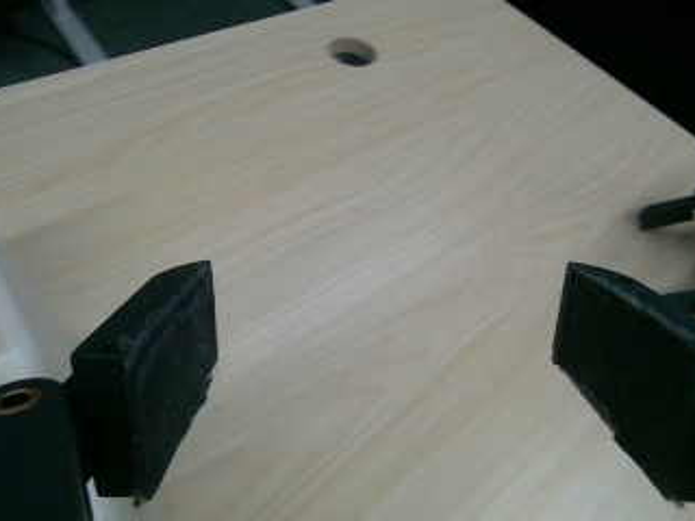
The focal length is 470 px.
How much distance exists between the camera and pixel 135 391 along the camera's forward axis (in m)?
0.07

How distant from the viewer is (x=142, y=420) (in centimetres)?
6.7

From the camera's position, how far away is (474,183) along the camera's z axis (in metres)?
0.40

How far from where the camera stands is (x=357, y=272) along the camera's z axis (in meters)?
0.33

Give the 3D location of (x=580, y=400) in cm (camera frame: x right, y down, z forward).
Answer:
(15.4, 9.3, 31.0)

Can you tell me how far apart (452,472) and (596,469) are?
3.64 inches

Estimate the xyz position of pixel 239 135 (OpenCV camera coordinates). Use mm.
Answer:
(-89, -103, 388)

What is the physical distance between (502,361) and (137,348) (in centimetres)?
28.9

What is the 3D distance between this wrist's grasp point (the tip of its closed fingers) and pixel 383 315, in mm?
208

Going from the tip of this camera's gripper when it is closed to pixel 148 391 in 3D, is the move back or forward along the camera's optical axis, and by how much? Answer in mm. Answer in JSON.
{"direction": "back", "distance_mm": 45}

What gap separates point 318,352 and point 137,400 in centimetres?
23.6

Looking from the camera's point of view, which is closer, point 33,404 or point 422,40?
point 33,404

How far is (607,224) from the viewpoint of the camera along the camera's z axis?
404 mm

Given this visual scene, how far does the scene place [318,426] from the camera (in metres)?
0.27

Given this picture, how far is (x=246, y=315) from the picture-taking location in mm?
303

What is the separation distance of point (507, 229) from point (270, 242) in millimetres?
190

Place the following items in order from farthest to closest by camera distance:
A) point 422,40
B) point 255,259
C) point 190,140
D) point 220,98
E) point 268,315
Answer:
point 422,40 → point 220,98 → point 190,140 → point 255,259 → point 268,315

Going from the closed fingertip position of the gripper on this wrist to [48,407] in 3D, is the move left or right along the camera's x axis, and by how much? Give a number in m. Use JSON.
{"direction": "left", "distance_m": 0.048}

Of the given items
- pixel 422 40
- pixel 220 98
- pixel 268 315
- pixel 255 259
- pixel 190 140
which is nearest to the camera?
pixel 268 315

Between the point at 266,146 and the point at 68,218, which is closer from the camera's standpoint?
the point at 68,218

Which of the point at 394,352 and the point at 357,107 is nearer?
the point at 394,352

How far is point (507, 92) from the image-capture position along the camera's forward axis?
19.04 inches

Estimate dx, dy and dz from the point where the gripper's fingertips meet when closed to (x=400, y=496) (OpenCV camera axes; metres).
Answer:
(0.020, 0.124, 0.148)

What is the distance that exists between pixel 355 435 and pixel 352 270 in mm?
113

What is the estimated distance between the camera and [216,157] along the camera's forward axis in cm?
37.1

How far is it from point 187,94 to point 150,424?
39.1 centimetres

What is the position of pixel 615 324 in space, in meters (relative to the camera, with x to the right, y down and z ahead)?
(0.047, 0.011, 0.082)
